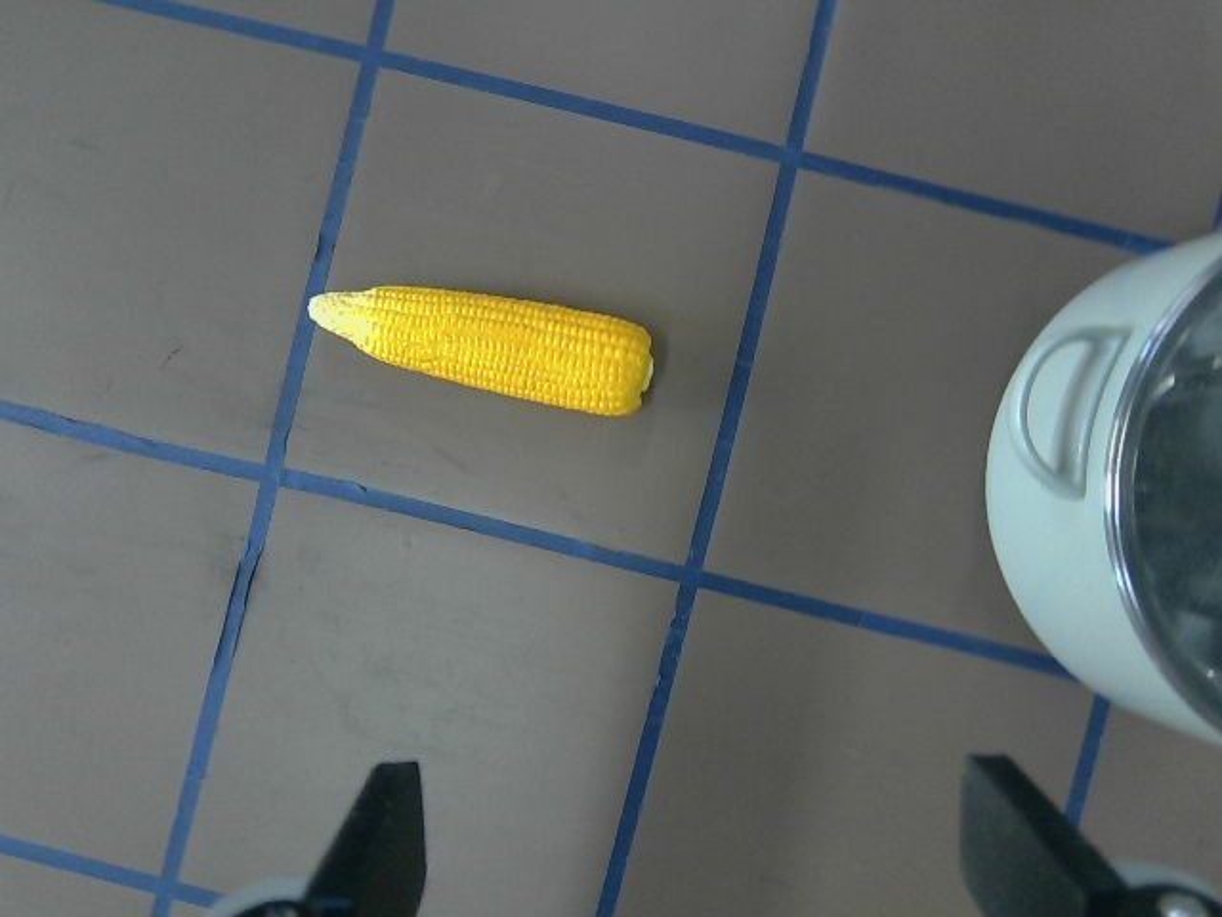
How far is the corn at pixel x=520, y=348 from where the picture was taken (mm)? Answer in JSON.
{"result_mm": 446}
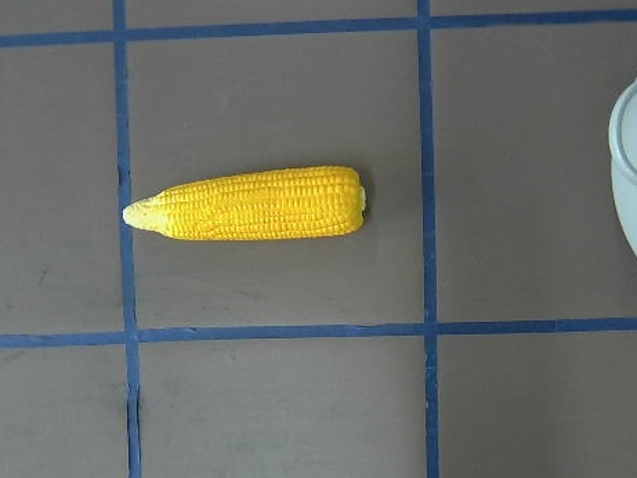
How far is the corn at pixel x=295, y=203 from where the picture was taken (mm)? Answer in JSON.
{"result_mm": 461}
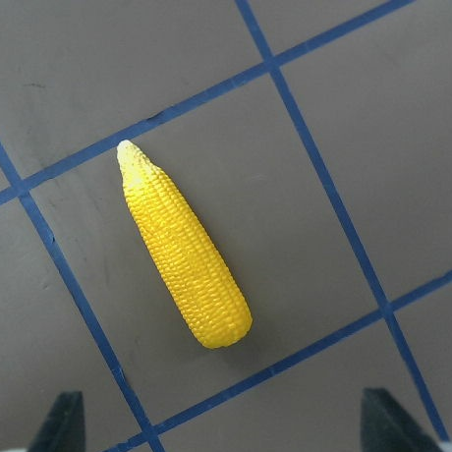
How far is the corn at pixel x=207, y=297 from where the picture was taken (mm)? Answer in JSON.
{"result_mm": 352}
